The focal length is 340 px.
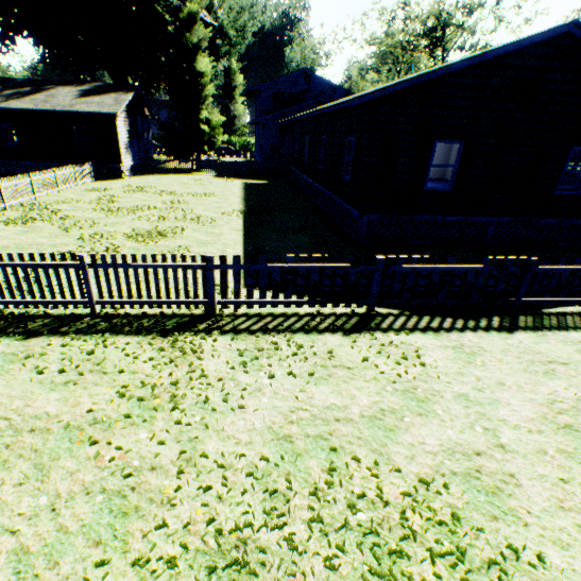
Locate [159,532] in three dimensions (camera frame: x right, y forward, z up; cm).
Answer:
(-128, 316, -237)

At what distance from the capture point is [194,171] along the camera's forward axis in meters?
31.5

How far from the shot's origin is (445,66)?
10.4 meters

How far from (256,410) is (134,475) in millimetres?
1705

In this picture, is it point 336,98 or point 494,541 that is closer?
point 494,541

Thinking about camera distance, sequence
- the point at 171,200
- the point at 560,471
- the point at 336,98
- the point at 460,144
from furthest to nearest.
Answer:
the point at 336,98
the point at 171,200
the point at 460,144
the point at 560,471

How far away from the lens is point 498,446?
4486 mm

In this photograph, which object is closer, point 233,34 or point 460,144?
point 460,144

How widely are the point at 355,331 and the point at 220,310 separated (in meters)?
2.91

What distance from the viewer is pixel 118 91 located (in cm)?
2634

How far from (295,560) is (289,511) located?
43 centimetres

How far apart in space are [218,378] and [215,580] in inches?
106

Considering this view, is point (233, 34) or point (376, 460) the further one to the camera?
point (233, 34)

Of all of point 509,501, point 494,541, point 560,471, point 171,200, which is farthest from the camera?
point 171,200

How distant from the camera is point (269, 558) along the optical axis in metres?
3.04

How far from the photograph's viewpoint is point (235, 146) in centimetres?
6709

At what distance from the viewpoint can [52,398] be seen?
4.66 metres

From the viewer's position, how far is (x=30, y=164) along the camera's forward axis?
24.8m

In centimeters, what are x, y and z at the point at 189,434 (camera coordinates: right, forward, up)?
(-132, 427, -188)

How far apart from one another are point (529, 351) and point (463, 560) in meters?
4.83

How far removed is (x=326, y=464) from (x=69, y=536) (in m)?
2.74

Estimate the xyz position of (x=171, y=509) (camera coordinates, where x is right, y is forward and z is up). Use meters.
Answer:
(-1.23, 3.35, -2.26)

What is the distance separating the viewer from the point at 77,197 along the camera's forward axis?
18.7m
